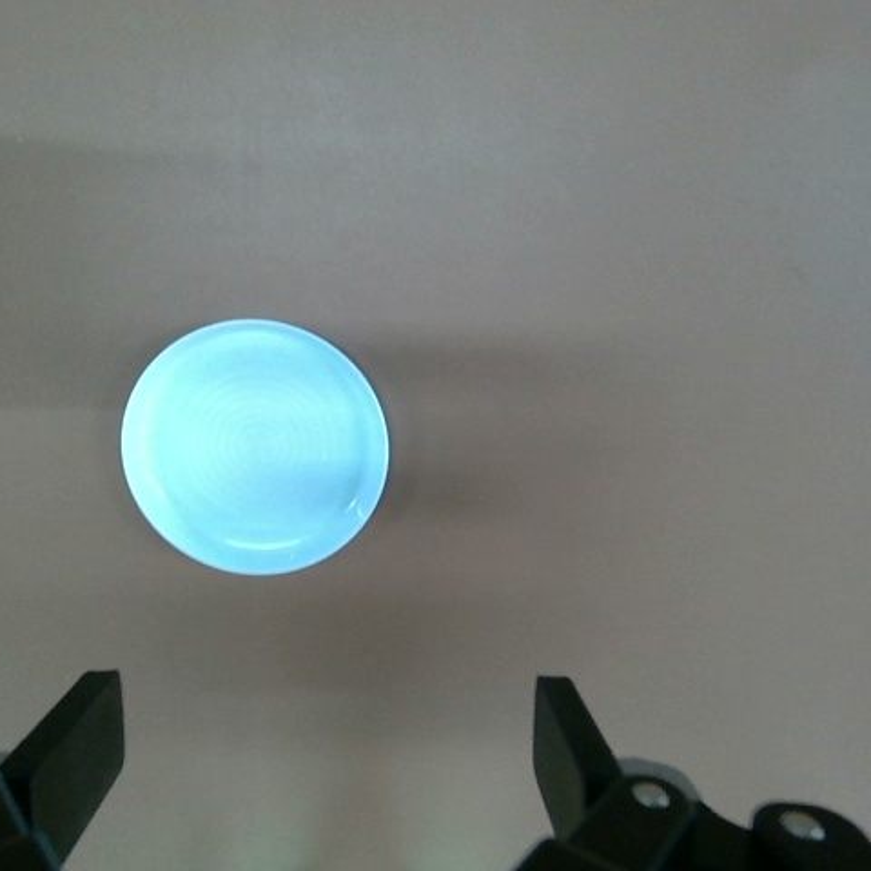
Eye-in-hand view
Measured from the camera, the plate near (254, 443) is 50.3 cm away.
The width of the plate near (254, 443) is 18.7 cm.
